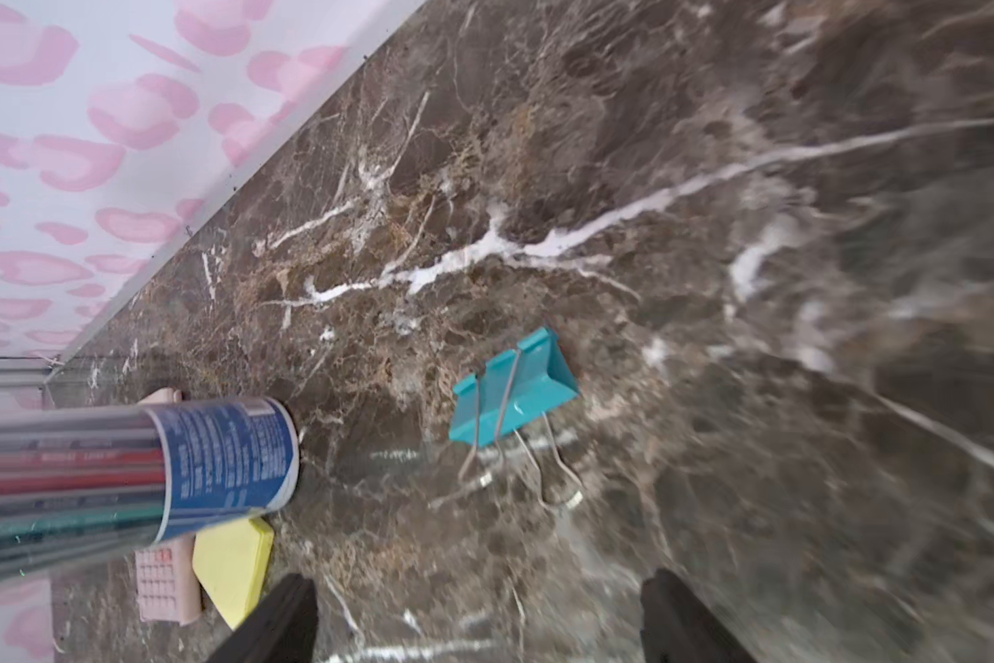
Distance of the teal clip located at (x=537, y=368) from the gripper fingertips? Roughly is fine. 0.08 metres.
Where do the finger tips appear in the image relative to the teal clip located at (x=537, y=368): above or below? Below.
